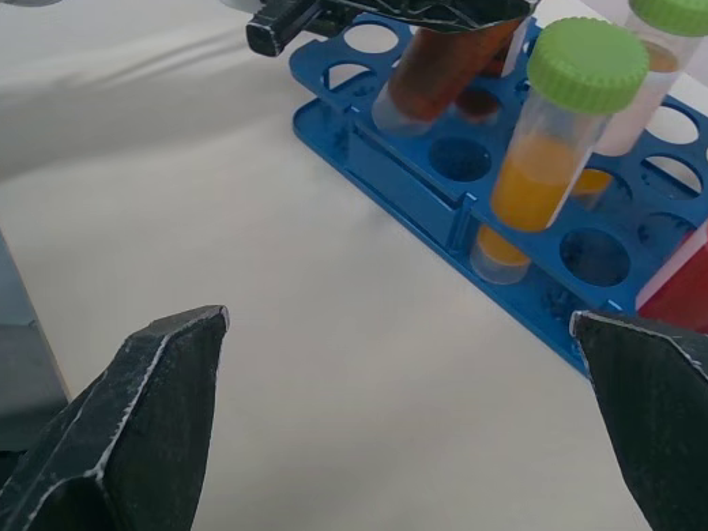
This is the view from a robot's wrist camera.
please estimate depth for point (328, 189)
(Unit: cm) Round it. Number only. 28
For this image, determine the depth of point (571, 275). (Unit: cm) Round it. Number only. 20
Which lies at the greater depth: point (342, 142) or point (553, 29)? point (342, 142)
Which is nearest the camera out of point (158, 332) and point (676, 136)? point (158, 332)
What distance separates point (435, 154) from the camera? (Unit: cm) Round it. Number only. 24
